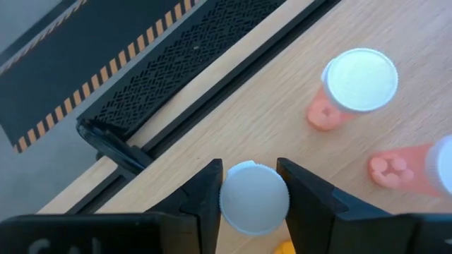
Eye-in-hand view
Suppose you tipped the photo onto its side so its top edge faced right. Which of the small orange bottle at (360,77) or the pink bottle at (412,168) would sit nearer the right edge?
the small orange bottle
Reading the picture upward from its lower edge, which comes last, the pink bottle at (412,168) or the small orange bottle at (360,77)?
the small orange bottle
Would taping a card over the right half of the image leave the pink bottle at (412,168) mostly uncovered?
no
